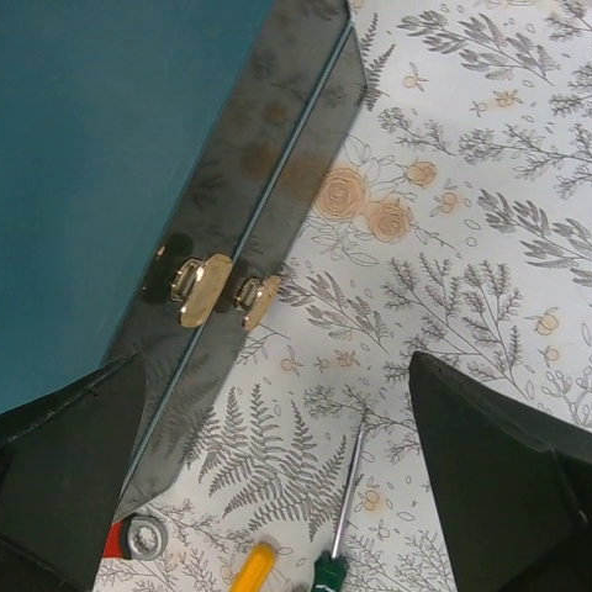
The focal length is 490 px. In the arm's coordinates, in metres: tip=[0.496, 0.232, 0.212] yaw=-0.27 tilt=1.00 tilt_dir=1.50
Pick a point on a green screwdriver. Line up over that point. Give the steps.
Green screwdriver: at (332, 564)
Going straight down, the gripper lands at: (363, 355)
Error right in the image ≈ -0.020 m
Error up in the image ≈ -0.135 m
Image right, in the arm's axes = (cos(yaw), sin(yaw)) = (cos(-0.27), sin(-0.27)) = (0.964, -0.267)
Image up, in the arm's axes = (-sin(yaw), cos(yaw)) = (0.267, 0.964)
Move = error right * image right + error up * image up = -0.020 * (0.964, -0.267) + (-0.135) * (0.267, 0.964) = (-0.055, -0.125) m
Goal = tip + move = (0.496, 0.232) + (-0.055, -0.125) = (0.441, 0.107) m
Distance to move = sqrt((-0.055)^2 + (-0.125)^2) = 0.137 m
Already lined up (within 0.02 m)? 0.137 >= 0.02, so no
